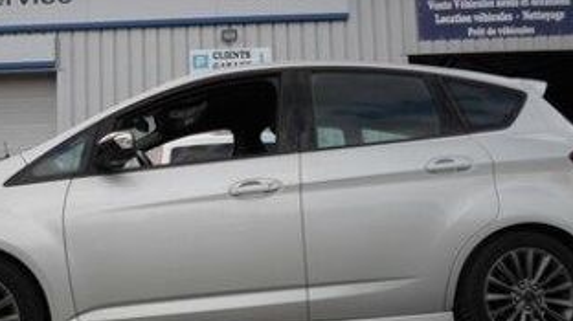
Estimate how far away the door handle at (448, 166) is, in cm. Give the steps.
Edges: (424, 168), (471, 164)
Physical span ≈ 23.1 cm
Span in pixels = sqrt((471 - 424)^2 + (168 - 164)^2) = 47 px
Focal length ≈ 640 px
Distance = focal length * physical span / span in pixels = 640 * 23.1 / 47 = 314.6 cm
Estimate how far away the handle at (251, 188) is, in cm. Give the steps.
Edges: (228, 189), (281, 184)
Physical span ≈ 24.7 cm
Span in pixels = sqrt((281 - 228)^2 + (189 - 184)^2) = 53 px
Distance = focal length * physical span / span in pixels = 640 * 24.7 / 53 = 298.3 cm
